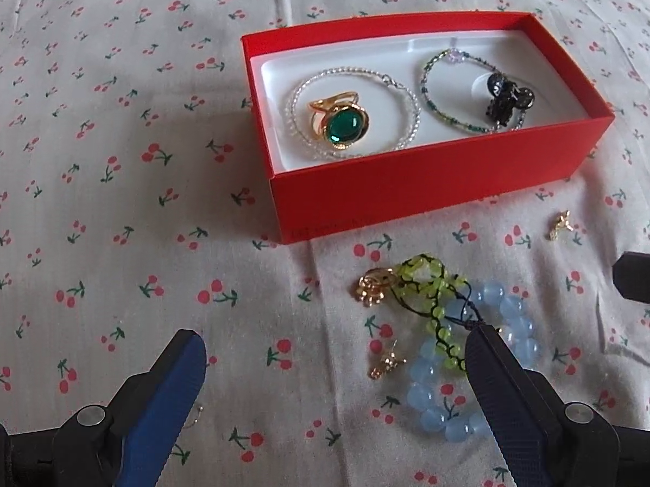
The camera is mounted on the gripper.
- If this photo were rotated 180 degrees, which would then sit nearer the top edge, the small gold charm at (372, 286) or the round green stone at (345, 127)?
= the small gold charm
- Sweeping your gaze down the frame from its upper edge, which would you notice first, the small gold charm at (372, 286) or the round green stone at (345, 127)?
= the round green stone
